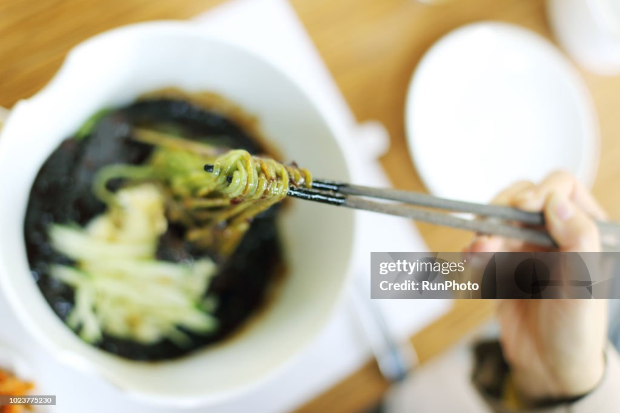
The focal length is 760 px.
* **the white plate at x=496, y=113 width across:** 12.5cm
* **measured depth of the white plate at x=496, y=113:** 50.3cm
